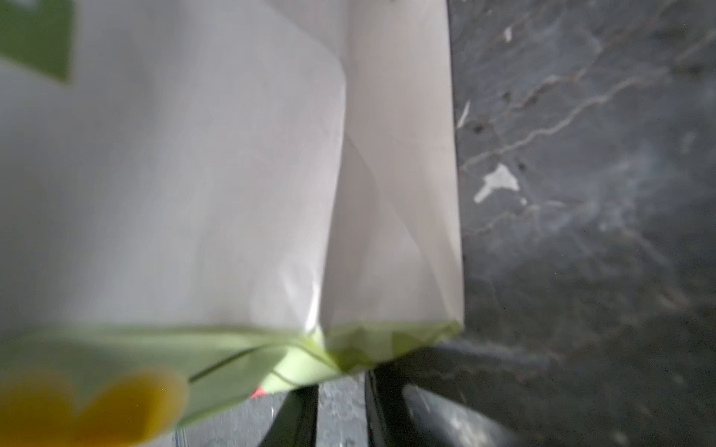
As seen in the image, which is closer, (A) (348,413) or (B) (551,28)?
(B) (551,28)

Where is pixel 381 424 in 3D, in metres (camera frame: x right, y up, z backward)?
(0.010, -0.048, -0.064)

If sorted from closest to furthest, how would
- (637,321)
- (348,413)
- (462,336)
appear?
(637,321)
(462,336)
(348,413)

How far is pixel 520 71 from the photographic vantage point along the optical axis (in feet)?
0.21

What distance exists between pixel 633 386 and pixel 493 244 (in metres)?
0.03

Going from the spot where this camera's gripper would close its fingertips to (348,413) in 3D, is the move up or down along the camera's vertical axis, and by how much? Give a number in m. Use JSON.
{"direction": "down", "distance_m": 0.026}

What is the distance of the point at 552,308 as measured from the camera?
5.6 centimetres

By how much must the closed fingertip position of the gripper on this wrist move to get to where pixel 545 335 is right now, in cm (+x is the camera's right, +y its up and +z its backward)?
(4.7, 2.7, 3.8)

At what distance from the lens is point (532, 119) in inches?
2.45

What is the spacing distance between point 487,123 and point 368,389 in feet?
0.28

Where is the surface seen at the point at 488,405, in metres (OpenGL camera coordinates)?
(0.038, -0.044, -0.065)

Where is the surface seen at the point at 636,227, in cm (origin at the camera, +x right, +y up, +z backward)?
(5.6, -0.1, -4.7)

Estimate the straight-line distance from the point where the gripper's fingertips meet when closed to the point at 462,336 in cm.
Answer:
4.7

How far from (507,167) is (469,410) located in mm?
63

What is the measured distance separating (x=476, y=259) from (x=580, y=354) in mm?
27

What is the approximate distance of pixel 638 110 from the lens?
0.05 m

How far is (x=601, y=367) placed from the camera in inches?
1.95

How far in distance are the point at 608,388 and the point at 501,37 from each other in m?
0.08

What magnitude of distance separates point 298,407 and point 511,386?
54 mm

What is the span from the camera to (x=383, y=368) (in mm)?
80

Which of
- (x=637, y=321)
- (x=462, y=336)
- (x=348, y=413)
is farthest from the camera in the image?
(x=348, y=413)

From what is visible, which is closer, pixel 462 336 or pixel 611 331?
pixel 611 331

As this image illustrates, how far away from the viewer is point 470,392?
69 millimetres

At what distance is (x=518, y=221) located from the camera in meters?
0.06

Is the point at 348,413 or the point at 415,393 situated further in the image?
the point at 348,413

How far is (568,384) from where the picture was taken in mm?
53
